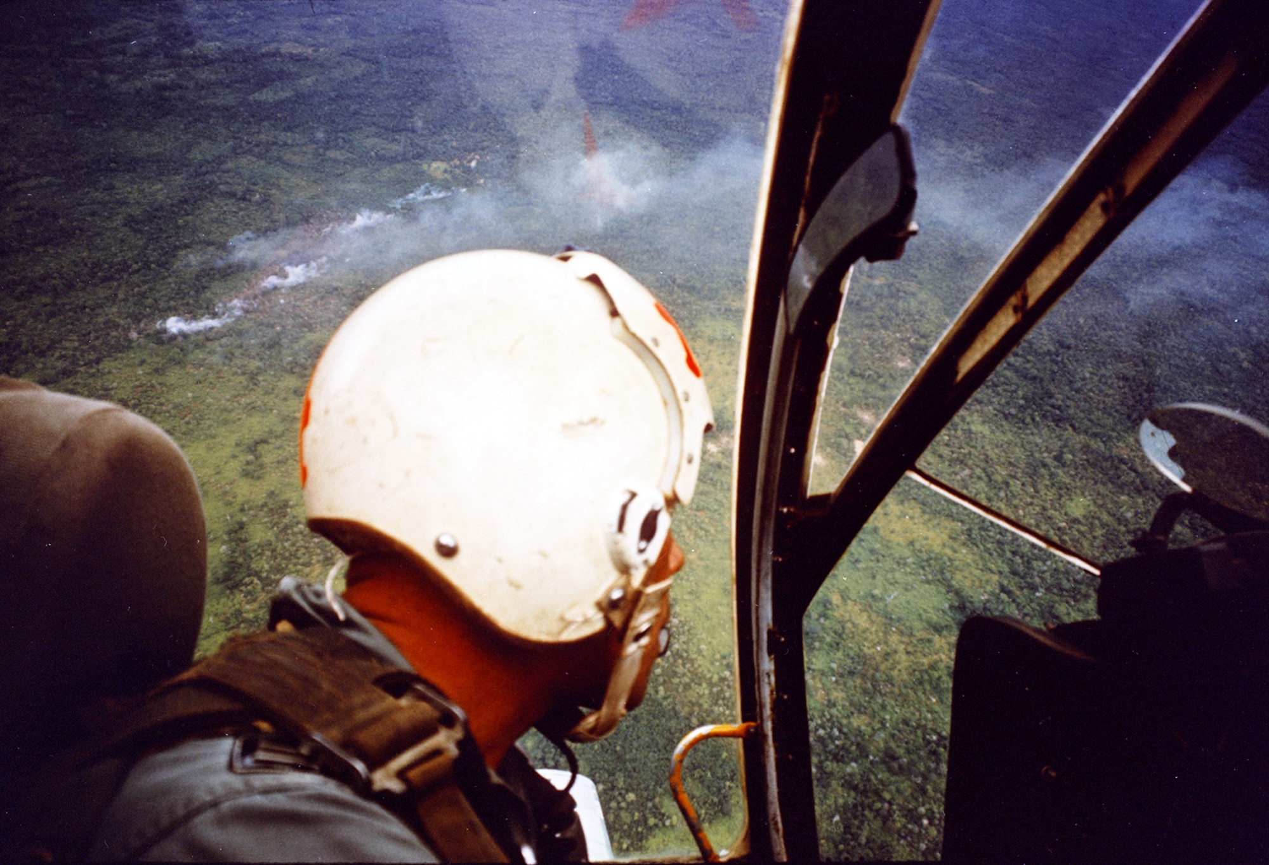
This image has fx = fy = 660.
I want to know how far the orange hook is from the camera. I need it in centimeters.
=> 66.6 cm
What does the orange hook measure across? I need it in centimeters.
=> 9.2 cm
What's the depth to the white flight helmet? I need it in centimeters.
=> 49.4 cm
